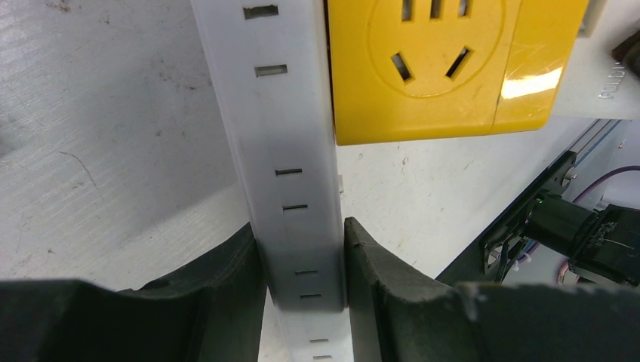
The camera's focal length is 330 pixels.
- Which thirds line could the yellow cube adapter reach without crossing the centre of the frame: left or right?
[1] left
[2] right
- [2] right
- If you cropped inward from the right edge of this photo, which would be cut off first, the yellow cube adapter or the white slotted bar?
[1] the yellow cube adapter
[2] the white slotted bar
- [1] the yellow cube adapter
